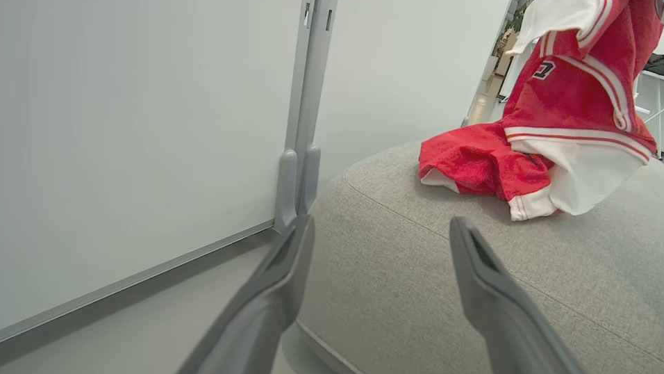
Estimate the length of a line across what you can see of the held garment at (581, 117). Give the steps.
True size ≈ 16.5 cm
Opposite edges: (521, 71), (644, 165)
Apparent size = √((644 − 521)² + (165 − 71)²) = 155 px
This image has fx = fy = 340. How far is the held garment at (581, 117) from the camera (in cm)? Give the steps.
Distance from the camera = focal length × true size ÷ apparent size = 340 × 16.5 ÷ 155 = 36.2 cm
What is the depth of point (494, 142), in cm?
37.6
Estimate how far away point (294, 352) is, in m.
0.557
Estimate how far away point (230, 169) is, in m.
0.581
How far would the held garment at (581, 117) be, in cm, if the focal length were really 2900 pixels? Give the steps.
Distance from the camera = focal length × true size ÷ apparent size = 2900 × 16.5 ÷ 155 = 308.7 cm
